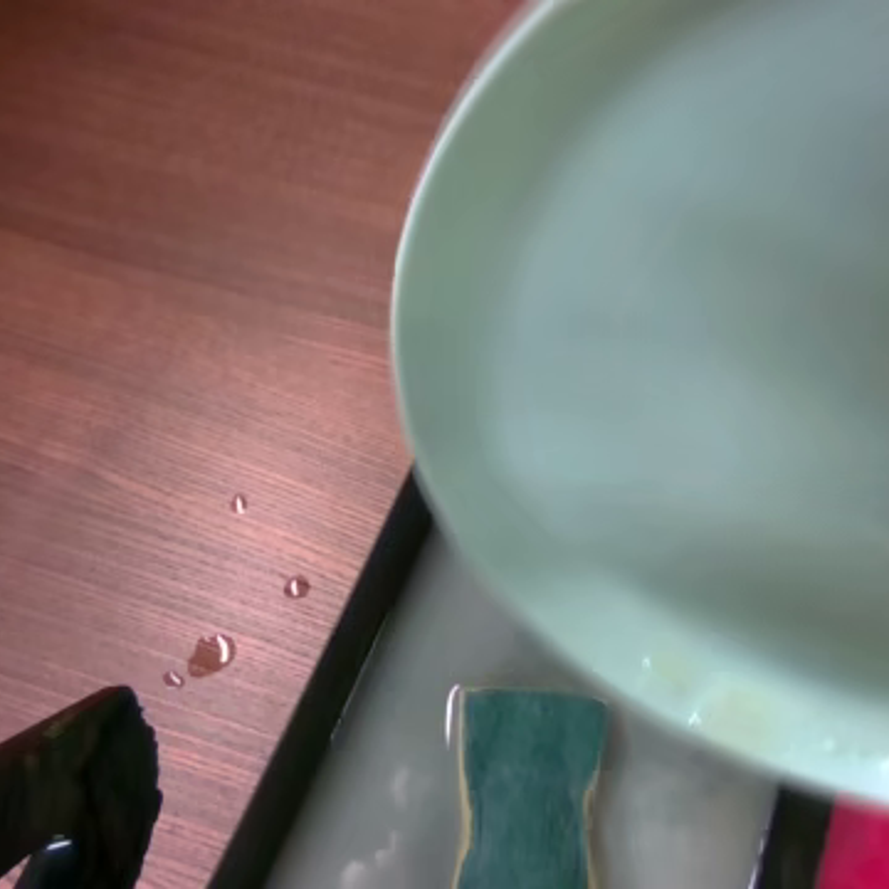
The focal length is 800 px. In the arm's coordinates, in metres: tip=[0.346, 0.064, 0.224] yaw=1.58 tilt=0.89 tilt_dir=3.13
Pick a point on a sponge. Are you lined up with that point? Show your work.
Sponge: at (534, 732)
Going straight down, the gripper lands at: (529, 787)
Offset right in the image ≈ 0.001 m
Offset up in the image ≈ 0.018 m
Image right, in the arm's axes = (cos(yaw), sin(yaw)) = (cos(1.58), sin(1.58)) = (-0.009, 1.000)
Image up, in the arm's axes = (-sin(yaw), cos(yaw)) = (-1.000, -0.009)
Move = offset right × image right + offset up × image up = 0.001 × (-0.009, 1.000) + 0.018 × (-1.000, -0.009) = (-0.018, 0.001) m
Target = tip + move = (0.346, 0.064) + (-0.018, 0.001) = (0.328, 0.065) m
Distance to move = √((-0.018)² + 0.001²) = 0.018 m
Lined up (within 0.02 m)? 0.018 < 0.02, so yes
